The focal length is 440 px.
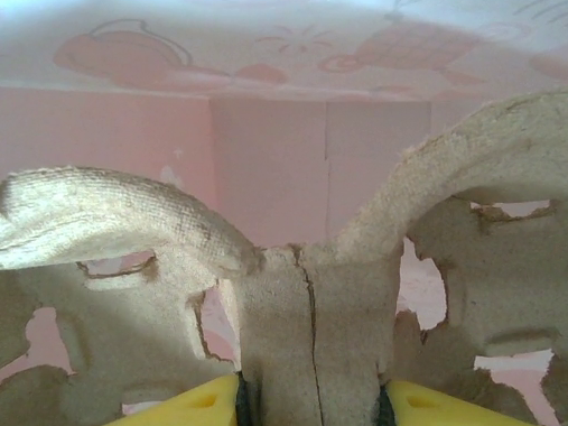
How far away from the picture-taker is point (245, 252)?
0.249 feet

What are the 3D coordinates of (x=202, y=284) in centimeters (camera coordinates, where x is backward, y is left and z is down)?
(-10.6, 1.9, 1.7)

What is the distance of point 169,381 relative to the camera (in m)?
0.123

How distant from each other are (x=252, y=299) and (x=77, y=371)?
75 millimetres

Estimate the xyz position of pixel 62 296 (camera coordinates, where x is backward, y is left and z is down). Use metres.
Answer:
(-0.117, 0.058, 0.022)

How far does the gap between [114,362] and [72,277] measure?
0.090 feet

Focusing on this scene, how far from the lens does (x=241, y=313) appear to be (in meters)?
0.080

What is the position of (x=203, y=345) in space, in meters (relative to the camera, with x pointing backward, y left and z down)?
(-0.119, 0.022, 0.036)

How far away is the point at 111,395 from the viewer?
0.126 meters

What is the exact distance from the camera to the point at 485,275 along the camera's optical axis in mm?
108

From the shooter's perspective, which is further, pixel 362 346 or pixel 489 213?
pixel 489 213

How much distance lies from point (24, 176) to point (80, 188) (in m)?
0.011

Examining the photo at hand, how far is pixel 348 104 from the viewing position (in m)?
0.265

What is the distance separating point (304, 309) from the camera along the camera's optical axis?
78 millimetres

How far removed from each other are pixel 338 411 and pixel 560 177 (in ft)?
0.202

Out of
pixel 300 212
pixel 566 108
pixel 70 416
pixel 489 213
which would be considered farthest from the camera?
pixel 300 212

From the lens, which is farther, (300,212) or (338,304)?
(300,212)

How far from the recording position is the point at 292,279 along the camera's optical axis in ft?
0.253

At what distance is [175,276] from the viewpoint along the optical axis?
0.354 feet

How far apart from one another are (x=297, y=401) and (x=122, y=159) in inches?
10.15

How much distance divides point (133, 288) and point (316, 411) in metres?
0.059

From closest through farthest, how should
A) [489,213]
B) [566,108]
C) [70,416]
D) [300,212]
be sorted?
[566,108]
[489,213]
[70,416]
[300,212]

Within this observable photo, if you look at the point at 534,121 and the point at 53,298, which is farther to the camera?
the point at 53,298
